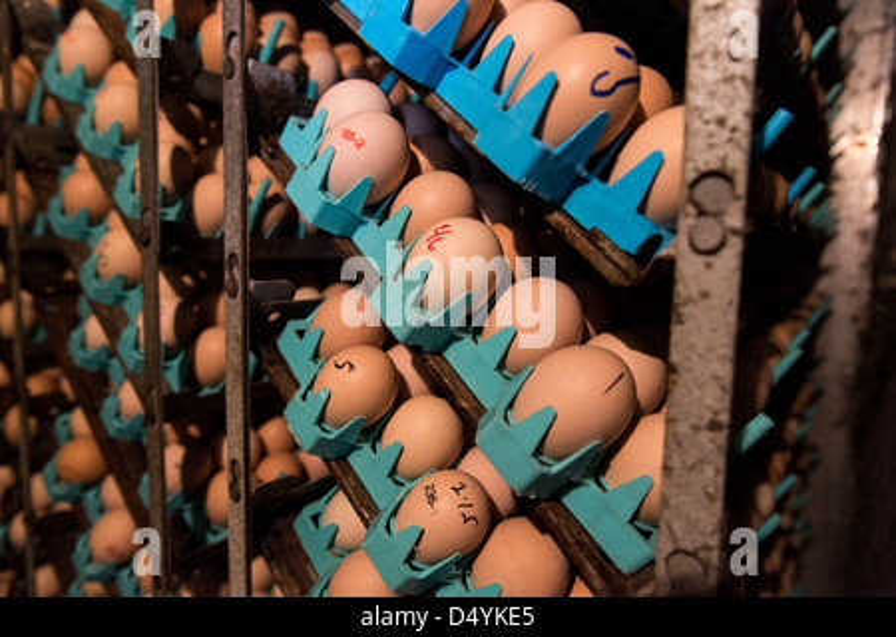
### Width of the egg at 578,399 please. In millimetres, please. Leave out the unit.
47

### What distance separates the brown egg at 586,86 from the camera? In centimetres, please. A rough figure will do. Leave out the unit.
23

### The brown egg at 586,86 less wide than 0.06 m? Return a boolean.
True

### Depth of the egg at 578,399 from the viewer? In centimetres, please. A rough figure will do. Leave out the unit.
24

